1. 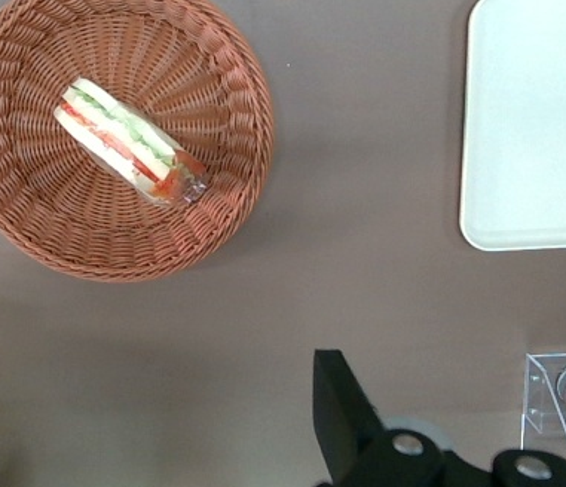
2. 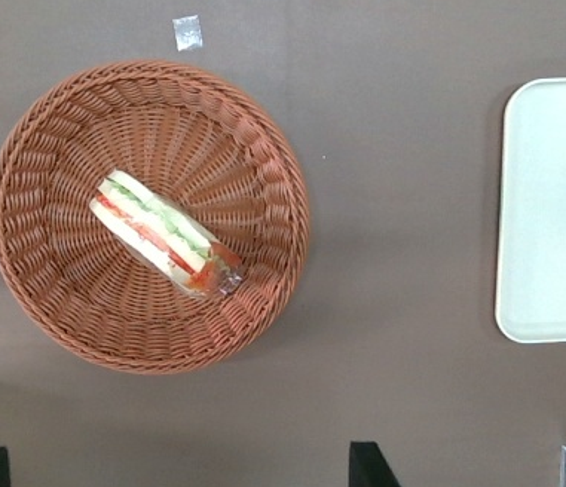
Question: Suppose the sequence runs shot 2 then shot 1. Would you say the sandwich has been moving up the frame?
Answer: yes

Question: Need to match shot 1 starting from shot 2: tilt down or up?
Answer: down

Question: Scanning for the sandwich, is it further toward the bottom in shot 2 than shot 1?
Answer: yes

